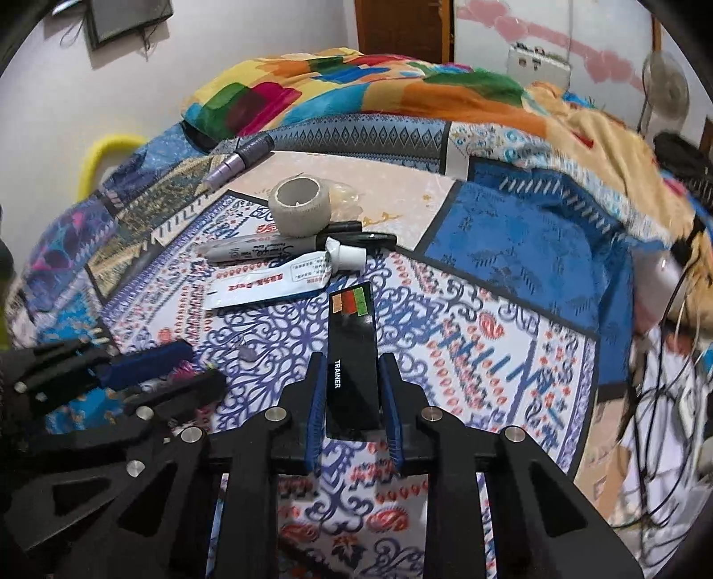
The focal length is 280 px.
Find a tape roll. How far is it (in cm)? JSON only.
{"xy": [302, 205], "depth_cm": 14.7}
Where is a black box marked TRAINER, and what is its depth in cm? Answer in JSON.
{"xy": [352, 356], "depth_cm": 12.0}
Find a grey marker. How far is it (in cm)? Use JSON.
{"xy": [259, 253], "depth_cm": 17.0}
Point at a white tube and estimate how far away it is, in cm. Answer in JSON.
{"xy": [272, 285], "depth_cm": 15.5}
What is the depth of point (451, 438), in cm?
6.5
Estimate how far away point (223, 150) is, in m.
0.477
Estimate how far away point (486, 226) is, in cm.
17.2
